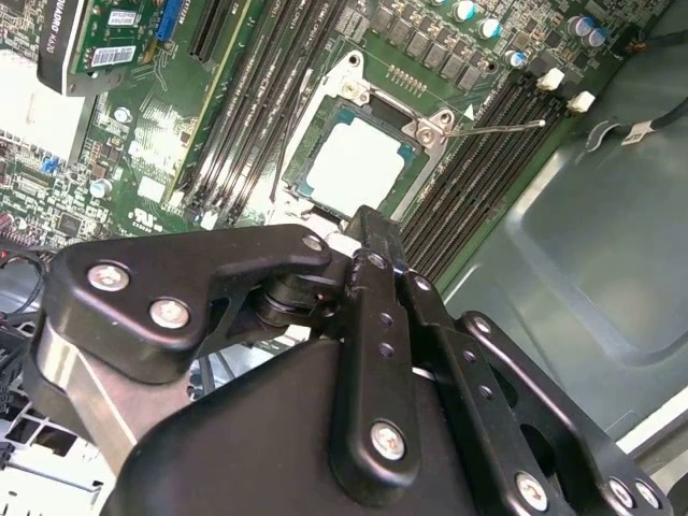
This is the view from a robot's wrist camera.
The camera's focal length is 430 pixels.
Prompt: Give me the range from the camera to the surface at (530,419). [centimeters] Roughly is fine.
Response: 10 cm.

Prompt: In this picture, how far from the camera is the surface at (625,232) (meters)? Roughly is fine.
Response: 0.17 m.

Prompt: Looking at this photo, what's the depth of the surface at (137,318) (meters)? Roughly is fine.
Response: 0.06 m.

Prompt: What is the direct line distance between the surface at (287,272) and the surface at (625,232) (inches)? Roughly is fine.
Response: 6 in.

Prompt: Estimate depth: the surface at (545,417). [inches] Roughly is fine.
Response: 4 in.

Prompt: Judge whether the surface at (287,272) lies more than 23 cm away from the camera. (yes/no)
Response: No.

